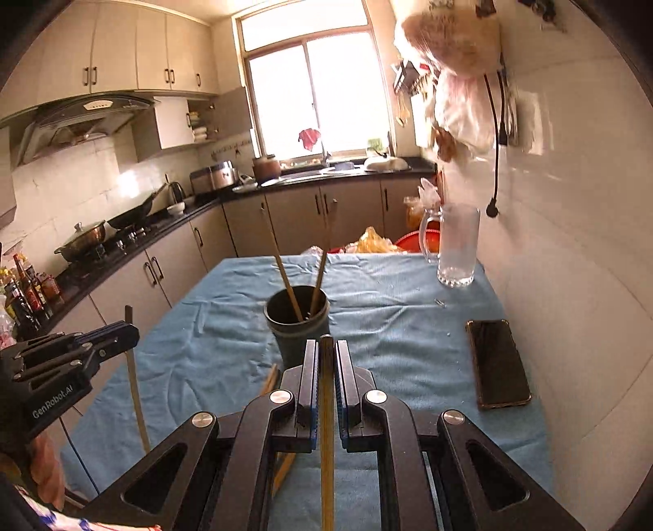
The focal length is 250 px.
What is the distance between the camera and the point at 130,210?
3.646 ft

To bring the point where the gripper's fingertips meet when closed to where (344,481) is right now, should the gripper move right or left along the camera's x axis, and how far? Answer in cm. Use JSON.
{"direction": "right", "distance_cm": 2.2}

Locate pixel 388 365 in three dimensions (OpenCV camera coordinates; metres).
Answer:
(0.093, 0.116, 0.329)

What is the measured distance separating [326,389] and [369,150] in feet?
6.68

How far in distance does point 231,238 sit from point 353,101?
1490 millimetres

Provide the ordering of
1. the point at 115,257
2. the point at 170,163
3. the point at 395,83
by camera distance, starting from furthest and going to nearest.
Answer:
the point at 170,163 → the point at 395,83 → the point at 115,257

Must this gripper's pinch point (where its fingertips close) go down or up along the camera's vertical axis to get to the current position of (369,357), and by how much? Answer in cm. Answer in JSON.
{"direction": "down", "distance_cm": 7.2}

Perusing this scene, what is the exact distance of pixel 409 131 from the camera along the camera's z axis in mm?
1552

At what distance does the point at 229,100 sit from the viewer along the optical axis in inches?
65.92

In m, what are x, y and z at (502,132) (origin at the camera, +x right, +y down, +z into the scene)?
(0.429, -0.356, 0.400)

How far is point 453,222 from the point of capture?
1.325 feet

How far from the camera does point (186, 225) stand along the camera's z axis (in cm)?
132.3

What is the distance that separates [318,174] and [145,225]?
117.8 cm

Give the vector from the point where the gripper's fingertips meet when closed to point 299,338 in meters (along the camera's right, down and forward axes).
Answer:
(-0.028, 0.030, 0.165)

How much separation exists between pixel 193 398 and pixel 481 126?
33.78 inches

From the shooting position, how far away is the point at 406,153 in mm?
1651

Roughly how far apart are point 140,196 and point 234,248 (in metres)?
0.89

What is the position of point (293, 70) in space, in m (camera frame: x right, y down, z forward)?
(-0.245, -1.809, 1.568)

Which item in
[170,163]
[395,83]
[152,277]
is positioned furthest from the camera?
[170,163]

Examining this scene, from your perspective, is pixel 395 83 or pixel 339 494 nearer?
pixel 339 494

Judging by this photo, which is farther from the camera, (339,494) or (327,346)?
(339,494)

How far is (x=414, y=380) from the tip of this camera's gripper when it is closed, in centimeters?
23.0

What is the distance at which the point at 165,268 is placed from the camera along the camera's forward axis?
3.840 feet

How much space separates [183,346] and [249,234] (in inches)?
56.53

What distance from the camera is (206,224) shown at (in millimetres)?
1504

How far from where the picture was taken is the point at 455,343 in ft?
1.10

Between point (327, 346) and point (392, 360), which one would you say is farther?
point (392, 360)
